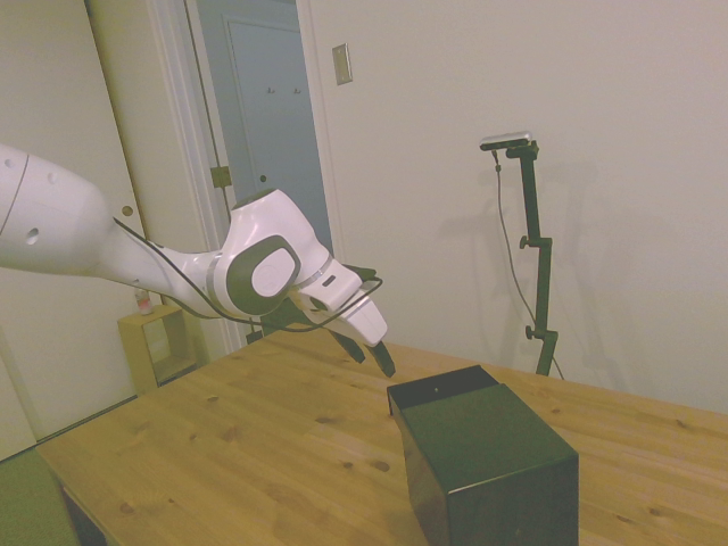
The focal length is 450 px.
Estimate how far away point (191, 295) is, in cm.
60.4
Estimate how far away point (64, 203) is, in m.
0.405
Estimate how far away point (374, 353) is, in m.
0.683
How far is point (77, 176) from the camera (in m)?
0.430
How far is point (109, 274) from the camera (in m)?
0.527
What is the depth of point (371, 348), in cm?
67.6
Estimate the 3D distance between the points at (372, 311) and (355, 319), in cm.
2.8
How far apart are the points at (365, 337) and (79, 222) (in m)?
0.365
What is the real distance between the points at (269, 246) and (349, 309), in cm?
14.0
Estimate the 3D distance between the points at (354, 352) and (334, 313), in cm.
18.1
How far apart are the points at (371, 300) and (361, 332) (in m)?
0.046
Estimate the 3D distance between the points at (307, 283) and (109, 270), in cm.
24.4
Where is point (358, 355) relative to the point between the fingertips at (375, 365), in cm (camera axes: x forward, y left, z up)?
2.7, 2.9, 1.2
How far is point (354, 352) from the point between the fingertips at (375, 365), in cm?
4.7
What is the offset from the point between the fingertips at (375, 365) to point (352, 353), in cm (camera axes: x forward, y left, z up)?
1.8, 4.1, 1.8
